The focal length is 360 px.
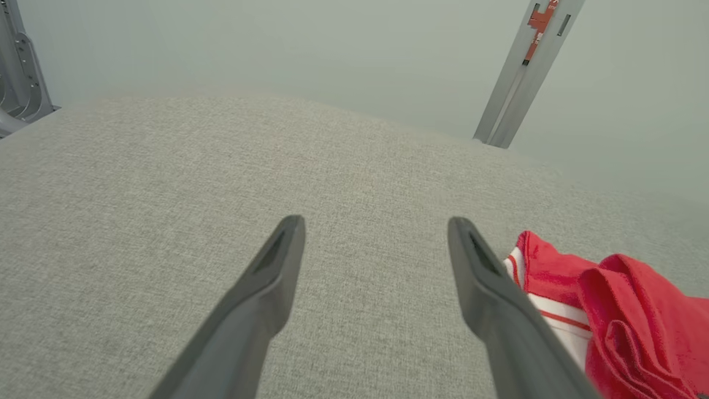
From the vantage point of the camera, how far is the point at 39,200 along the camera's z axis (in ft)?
0.76

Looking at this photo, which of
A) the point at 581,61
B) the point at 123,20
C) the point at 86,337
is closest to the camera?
the point at 86,337

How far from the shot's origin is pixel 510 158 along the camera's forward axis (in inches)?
15.88

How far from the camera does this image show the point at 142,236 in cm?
21.9

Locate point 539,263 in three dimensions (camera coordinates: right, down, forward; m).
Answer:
(0.119, 0.041, 0.223)

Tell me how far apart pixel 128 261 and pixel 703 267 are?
44.7cm

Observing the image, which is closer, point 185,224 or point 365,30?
point 185,224

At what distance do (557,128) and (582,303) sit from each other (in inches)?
23.67

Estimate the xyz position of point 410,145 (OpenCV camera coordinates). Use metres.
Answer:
(0.059, -0.057, 0.372)

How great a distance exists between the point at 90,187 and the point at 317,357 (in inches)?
7.83

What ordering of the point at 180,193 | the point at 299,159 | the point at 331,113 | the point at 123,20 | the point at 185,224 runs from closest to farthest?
the point at 185,224, the point at 180,193, the point at 299,159, the point at 331,113, the point at 123,20

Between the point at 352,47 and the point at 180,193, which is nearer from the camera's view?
the point at 180,193

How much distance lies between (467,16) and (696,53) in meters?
0.40

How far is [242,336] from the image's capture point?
0.07 m

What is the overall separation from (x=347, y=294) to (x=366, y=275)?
0.065ft

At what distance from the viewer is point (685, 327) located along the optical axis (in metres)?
0.18

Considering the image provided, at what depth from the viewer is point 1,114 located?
0.72m

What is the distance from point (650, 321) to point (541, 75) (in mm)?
578

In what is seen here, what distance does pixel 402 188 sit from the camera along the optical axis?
300 mm

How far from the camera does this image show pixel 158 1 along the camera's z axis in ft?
2.19

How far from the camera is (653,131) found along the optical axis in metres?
0.66

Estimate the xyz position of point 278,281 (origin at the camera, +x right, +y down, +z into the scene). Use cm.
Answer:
(-1.7, 1.9, 8.1)

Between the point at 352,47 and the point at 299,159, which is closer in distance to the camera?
the point at 299,159
